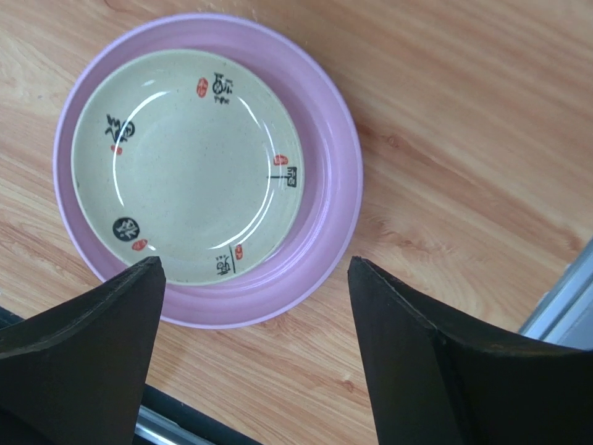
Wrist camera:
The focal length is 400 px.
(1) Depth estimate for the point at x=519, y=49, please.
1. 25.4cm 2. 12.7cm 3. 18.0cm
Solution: 1
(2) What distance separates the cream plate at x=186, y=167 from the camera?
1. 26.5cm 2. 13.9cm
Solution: 1
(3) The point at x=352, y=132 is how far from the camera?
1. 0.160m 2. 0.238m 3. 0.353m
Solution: 2
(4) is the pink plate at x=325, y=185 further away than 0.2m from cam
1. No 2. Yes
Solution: 2
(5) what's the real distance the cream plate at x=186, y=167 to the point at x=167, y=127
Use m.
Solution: 0.029m.
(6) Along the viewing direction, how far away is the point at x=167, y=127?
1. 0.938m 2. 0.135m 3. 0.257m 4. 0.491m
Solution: 3
